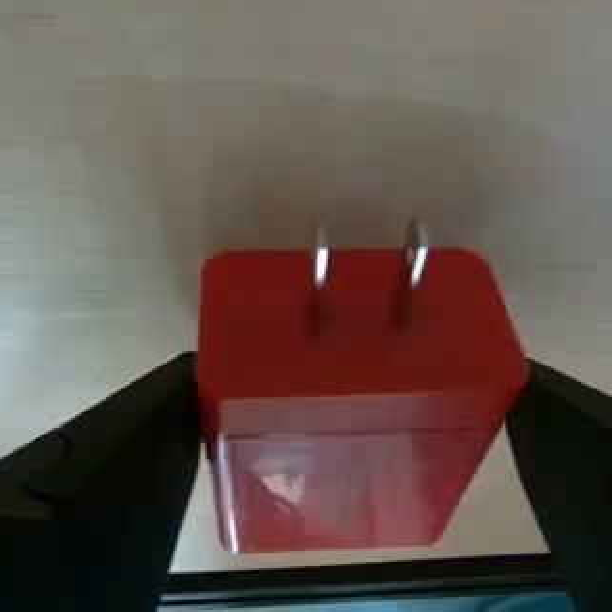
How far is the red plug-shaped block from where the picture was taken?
8.7 cm

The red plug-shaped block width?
4.6 cm

